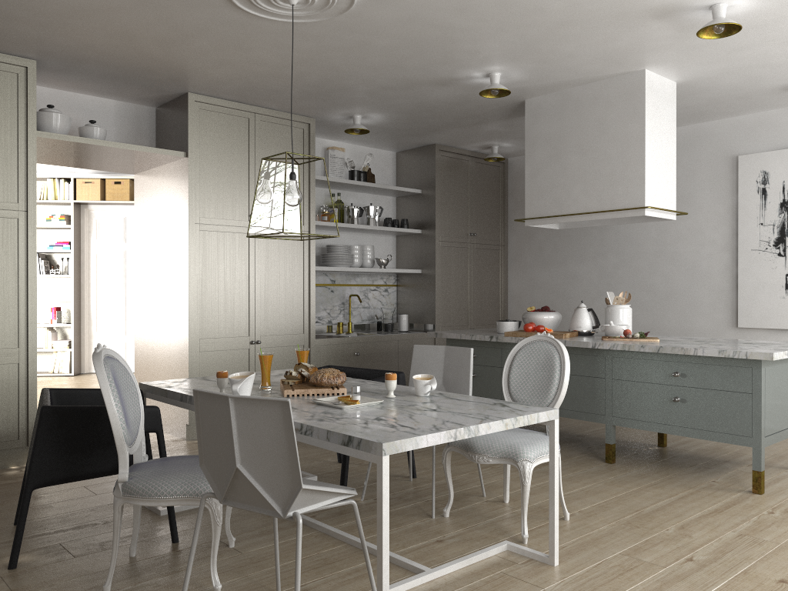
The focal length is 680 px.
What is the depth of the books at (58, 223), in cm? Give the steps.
Endpoints: (44, 223), (70, 223)
True span ≈ 31.9 cm
Span in the image = 70 - 44 = 26 px
Distance = focal length × true span / span in the image = 680 × 31.9 / 26 = 834.3 cm
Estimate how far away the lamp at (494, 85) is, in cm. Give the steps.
Endpoints: (479, 92), (510, 92)
True span ≈ 19.7 cm
Span in the image = 510 - 479 = 31 px
Distance = focal length × true span / span in the image = 680 × 19.7 / 31 = 432.1 cm
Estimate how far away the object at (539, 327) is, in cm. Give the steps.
Endpoints: (523, 328), (552, 328)
True span ≈ 19.3 cm
Span in the image = 552 - 523 = 29 px
Distance = focal length × true span / span in the image = 680 × 19.3 / 29 = 452.6 cm
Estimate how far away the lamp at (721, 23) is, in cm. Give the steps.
Endpoints: (699, 29), (741, 29)
True span ≈ 19.9 cm
Span in the image = 741 - 699 = 42 px
Distance = focal length × true span / span in the image = 680 × 19.9 / 42 = 322.2 cm
